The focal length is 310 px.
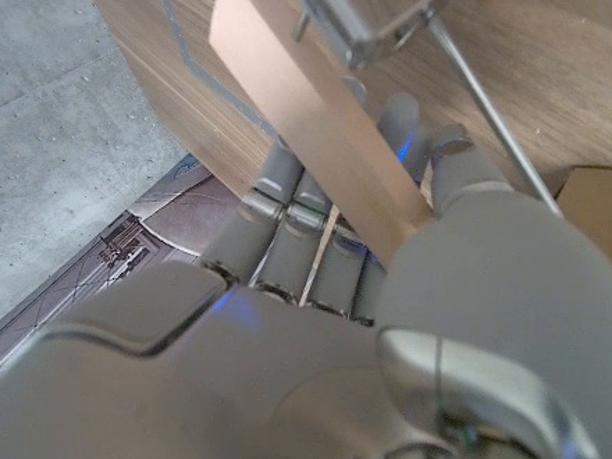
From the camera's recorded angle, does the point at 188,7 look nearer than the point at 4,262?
Yes

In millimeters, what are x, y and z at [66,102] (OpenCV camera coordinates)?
(-358, -177, 520)

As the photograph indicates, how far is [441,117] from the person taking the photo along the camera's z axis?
0.162 metres

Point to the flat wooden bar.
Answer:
(306,117)

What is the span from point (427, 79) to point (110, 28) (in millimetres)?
514

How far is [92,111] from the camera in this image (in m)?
0.553

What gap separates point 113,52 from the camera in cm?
52.3

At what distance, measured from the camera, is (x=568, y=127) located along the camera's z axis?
0.385 ft

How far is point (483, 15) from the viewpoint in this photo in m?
0.118

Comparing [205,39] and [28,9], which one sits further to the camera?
[28,9]

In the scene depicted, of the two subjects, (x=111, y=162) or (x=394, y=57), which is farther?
(x=111, y=162)

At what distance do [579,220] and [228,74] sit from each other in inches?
11.76

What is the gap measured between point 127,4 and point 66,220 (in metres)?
0.412

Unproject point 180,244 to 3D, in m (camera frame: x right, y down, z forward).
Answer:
(-0.214, 0.024, 0.566)

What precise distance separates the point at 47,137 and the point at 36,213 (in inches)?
5.32

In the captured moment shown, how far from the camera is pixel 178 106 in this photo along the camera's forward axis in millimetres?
487

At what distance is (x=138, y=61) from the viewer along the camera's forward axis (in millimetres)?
489

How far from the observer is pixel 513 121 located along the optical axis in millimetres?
133
